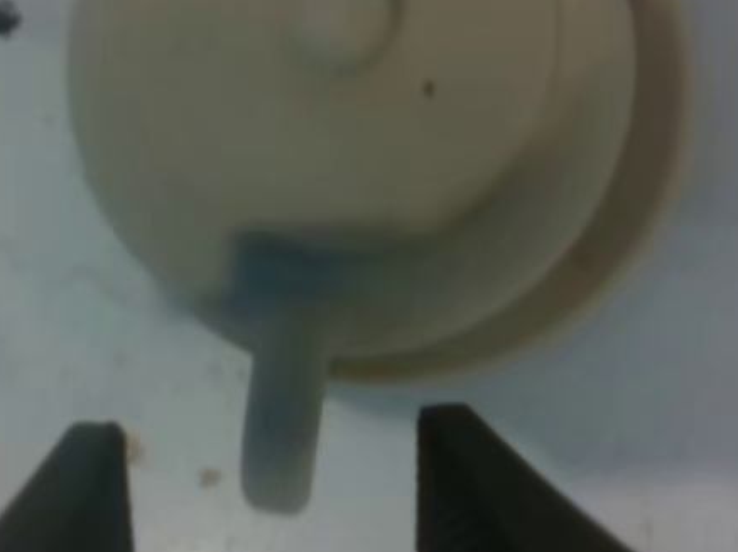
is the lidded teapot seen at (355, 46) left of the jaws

Nope

